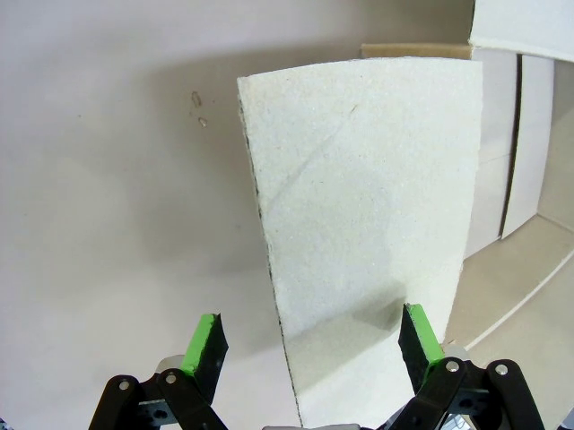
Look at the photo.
**How far from the camera would you say the surface at column 68, row 277 is?
[A] 30.7 cm
[B] 19.0 cm
[C] 11.7 cm**
[B]

**how far is it the surface at column 326, row 176 to the surface at column 496, row 20
[A] 12.9 cm
[B] 27.1 cm
[C] 56.7 cm
[D] 118.7 cm**
[A]

**How far is the surface at column 283, row 15 to the surface at column 167, row 261?
[A] 18.1 cm
[B] 47.1 cm
[C] 29.2 cm**
[A]

**Could you check which is nearer to the camera, the surface at column 119, row 105 or the surface at column 326, row 176?
[A] the surface at column 326, row 176
[B] the surface at column 119, row 105**
[A]

**Compute the depth of the surface at column 283, row 15 in camera coordinates.
[A] 72.5 cm
[B] 45.3 cm
[C] 28.3 cm
[D] 17.7 cm**
[D]

